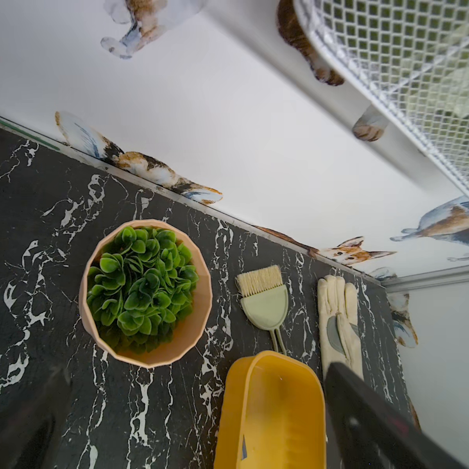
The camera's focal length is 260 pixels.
(1) Work out how far left or right the plant pot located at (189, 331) is from the claw. I need it in mm.
Solution: 13 mm left.
(2) What's the remaining forward stroke to the small brush (mm)?
Solution: ~328 mm.
(3) How far in front of the tool tip does the plant pot sit along the tool axis, ignoring sideways offset (mm)?
Solution: ~142 mm.
(4) What left-right shift would put the TCP in line with the small brush (mm)?
Solution: 114 mm right.
